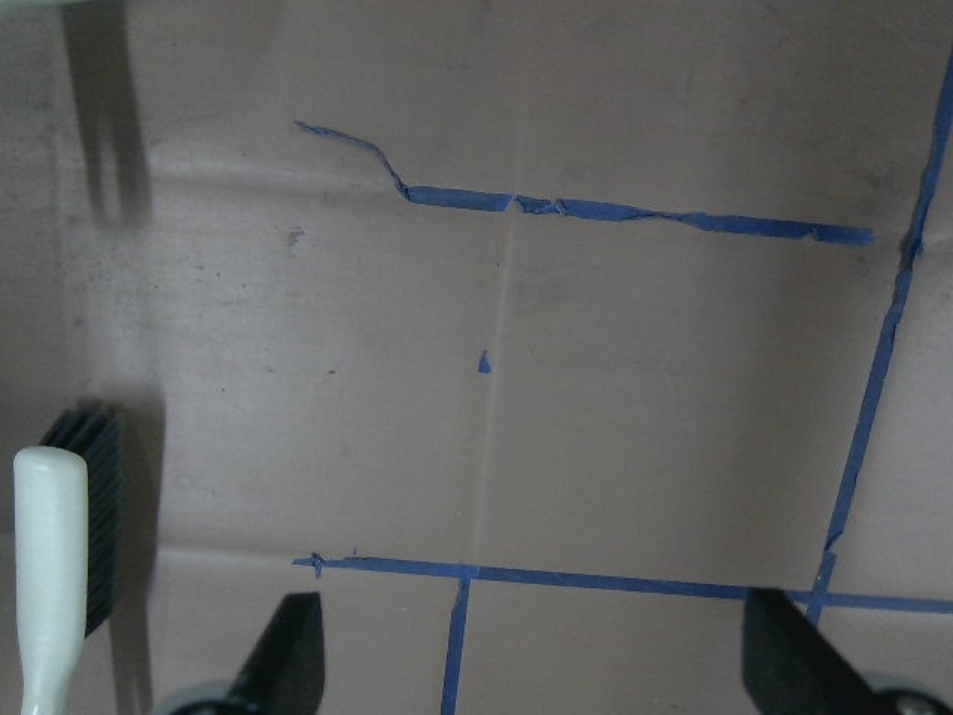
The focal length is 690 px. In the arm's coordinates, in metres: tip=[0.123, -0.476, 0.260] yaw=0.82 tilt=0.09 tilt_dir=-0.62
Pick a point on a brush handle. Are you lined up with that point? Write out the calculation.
Brush handle: at (51, 477)
Going straight down, the gripper lands at: (494, 366)
Offset right in the image ≈ -0.243 m
Offset up in the image ≈ -0.045 m
Image right, in the arm's axes = (cos(yaw), sin(yaw)) = (cos(0.82), sin(0.82)) = (0.682, 0.731)
Image up, in the arm's axes = (-sin(yaw), cos(yaw)) = (-0.731, 0.682)
Move = offset right × image right + offset up × image up = -0.243 × (0.682, 0.731) + (-0.045) × (-0.731, 0.682) = (-0.133, -0.208) m
Goal = tip + move = (0.123, -0.476) + (-0.133, -0.208) = (-0.010, -0.684) m
Distance to move = √((-0.133)² + (-0.208)²) = 0.247 m
Lined up (within 0.02 m)? 0.247 ≥ 0.02, so no
